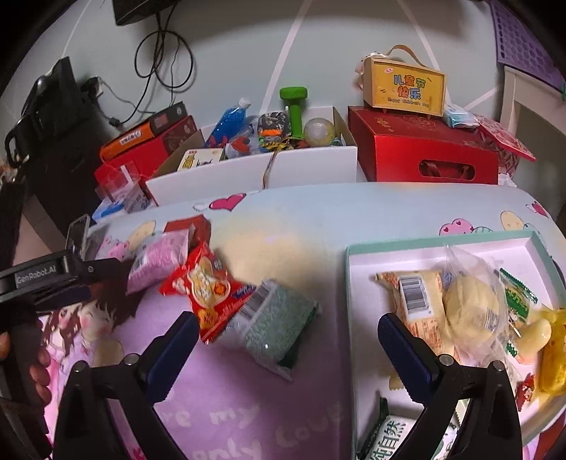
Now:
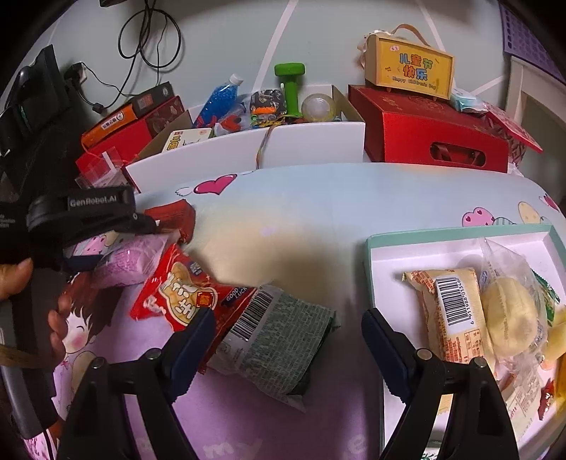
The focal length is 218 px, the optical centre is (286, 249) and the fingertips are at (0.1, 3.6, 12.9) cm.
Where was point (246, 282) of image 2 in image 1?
[253, 280]
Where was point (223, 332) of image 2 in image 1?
[231, 316]
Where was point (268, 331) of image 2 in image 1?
[266, 314]
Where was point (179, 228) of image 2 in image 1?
[198, 238]
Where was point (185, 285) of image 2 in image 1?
[208, 276]
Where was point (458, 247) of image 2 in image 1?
[432, 254]
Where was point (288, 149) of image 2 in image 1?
[290, 172]
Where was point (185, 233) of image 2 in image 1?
[203, 241]
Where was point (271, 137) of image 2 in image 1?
[276, 161]
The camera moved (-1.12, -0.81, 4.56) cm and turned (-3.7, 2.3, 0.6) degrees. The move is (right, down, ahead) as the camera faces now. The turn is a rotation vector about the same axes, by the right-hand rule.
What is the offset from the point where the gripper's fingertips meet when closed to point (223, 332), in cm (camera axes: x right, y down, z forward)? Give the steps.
Match in image 1: (231, 316)
Lens distortion: too large to triangulate
Estimated depth ≈ 12.1 cm
Right of the camera ≈ -3.8 cm
Down from the camera ≈ 5.0 cm
From the fingertips = (right, down, depth) - fingertips = (-3.8, 5.0, 12.1) - (0.1, 3.6, 12.9) = (-3.9, 1.4, -0.8) cm
Between the fingers? maybe
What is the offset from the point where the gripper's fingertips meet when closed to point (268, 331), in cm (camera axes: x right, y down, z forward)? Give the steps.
Match in image 1: (266, 314)
Lens distortion: small
With the camera's turn undone = (266, 314) rotated by (3.7, -2.3, -0.6) degrees = (258, 299)
Disparity in y = 299 - 331 = -32 px
Pixels from centre = 299 - 249 = 50 px
Depth = (focal length · move down - pixels from centre · move ahead) / disparity = (218 · (-0.81) - 50 · 4.56) / (-32) = (-176.58 - 228) / (-32) = -404.58 / (-32) = 12.6 cm
Right of the camera ≈ -1.1 cm
Down from the camera ≈ 5.0 cm
From the fingertips = (right, down, depth) - fingertips = (-1.1, 5.0, 12.6) - (0.1, 3.6, 12.9) = (-1.2, 1.4, -0.3) cm
Between the fingers? maybe
